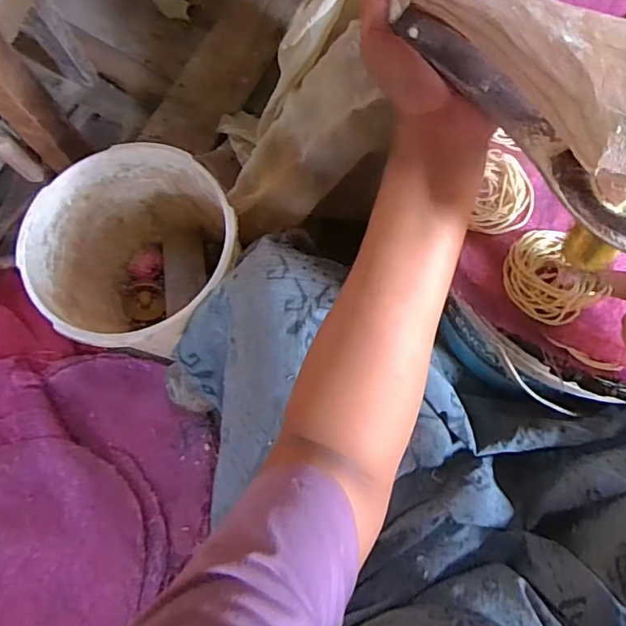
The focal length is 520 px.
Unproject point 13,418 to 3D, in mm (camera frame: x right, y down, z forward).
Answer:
(-433, 150, 814)

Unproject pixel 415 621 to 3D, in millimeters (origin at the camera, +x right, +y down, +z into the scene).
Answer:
(82, 239, 415)

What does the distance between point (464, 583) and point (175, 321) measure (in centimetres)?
37.3

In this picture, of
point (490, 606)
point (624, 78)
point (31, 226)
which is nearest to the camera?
point (624, 78)

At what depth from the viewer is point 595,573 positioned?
44.3 centimetres

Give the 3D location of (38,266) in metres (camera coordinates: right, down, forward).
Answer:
(-0.306, -0.055, 0.612)

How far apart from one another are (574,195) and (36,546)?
0.796 metres

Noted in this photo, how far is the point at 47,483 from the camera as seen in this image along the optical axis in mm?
768

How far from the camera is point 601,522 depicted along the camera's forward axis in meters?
0.475

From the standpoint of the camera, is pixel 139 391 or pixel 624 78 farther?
pixel 139 391

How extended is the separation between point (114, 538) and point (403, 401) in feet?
1.850

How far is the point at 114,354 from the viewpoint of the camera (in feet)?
2.746

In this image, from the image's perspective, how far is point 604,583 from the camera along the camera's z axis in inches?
17.03

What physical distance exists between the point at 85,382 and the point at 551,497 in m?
0.659

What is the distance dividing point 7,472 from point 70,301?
0.298 m

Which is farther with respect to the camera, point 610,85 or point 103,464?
point 103,464

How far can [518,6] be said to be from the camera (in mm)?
208

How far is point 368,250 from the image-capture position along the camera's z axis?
0.322 meters

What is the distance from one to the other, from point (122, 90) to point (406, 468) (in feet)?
2.876

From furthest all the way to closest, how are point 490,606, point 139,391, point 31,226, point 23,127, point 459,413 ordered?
point 139,391 → point 23,127 → point 31,226 → point 459,413 → point 490,606

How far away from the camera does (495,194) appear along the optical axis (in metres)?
0.386

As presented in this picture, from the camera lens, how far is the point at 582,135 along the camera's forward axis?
191 mm

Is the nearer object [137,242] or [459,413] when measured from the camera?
[459,413]
